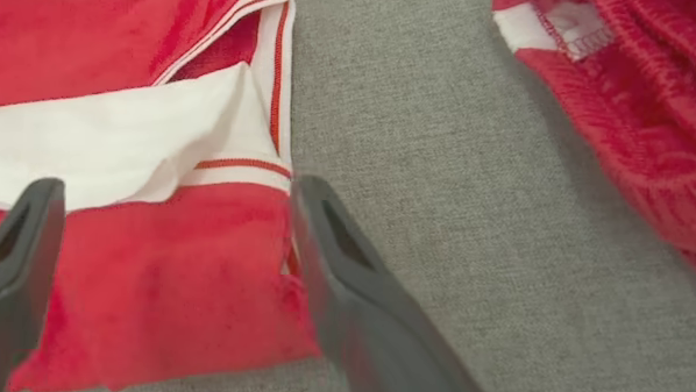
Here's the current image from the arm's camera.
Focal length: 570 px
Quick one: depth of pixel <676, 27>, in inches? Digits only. 7
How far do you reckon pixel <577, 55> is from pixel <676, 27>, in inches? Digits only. 1
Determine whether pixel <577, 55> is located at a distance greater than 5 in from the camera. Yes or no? yes
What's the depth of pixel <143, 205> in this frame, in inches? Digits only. 7
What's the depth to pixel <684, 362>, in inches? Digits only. 7
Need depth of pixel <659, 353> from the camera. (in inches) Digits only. 7
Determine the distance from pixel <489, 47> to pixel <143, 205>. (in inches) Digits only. 5
